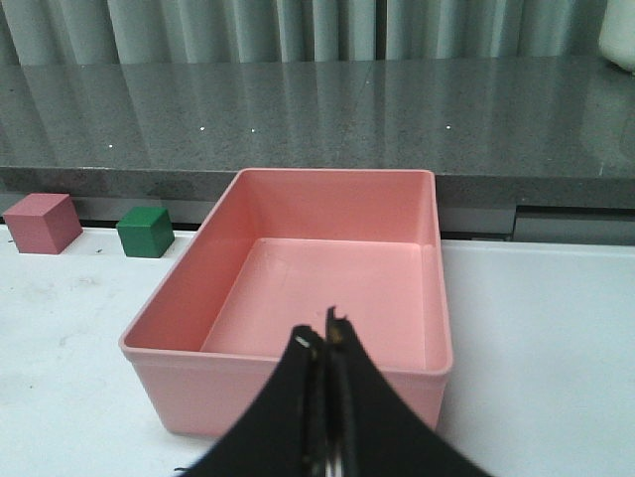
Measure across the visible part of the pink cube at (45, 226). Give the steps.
Real size ≈ 9.6 cm
Opposite edges: (30, 193), (58, 253)
Size in the image = √((58 - 30)² + (253 - 193)²) = 66 px
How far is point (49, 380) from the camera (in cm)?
47.0
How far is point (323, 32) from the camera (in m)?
1.154
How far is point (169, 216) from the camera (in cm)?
69.1
